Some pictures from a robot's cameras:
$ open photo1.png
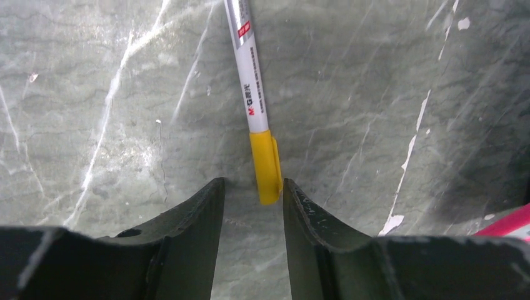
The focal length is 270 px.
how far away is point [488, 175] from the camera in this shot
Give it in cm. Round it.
Point [488, 175] appears at a camera distance of 18 cm.
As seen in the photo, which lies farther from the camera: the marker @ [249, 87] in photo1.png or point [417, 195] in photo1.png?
Between the marker @ [249, 87] in photo1.png and point [417, 195] in photo1.png, the object deeper in the scene is point [417, 195] in photo1.png.
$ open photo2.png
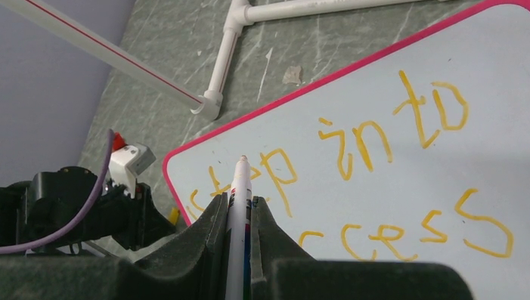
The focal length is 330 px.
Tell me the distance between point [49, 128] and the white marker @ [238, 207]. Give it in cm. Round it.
Point [49, 128] and the white marker @ [238, 207] sit about 84 cm from each other.
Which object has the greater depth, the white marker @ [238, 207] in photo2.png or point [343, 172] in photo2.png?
Ranking the white marker @ [238, 207] in photo2.png and point [343, 172] in photo2.png by depth, the farther comes out as point [343, 172] in photo2.png.
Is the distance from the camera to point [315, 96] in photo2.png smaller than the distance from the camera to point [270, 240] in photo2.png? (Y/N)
N
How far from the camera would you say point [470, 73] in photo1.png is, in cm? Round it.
The range from the camera to point [470, 73] in photo1.png is 16 cm.
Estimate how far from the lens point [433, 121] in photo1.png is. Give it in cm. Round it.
Measured from the camera, point [433, 121] in photo1.png is 16 cm away.
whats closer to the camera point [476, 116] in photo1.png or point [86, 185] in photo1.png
For point [476, 116] in photo1.png versus point [86, 185] in photo1.png, closer to the camera is point [86, 185] in photo1.png.
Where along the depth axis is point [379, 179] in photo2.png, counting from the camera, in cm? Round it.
Point [379, 179] in photo2.png has a depth from the camera of 28 cm.
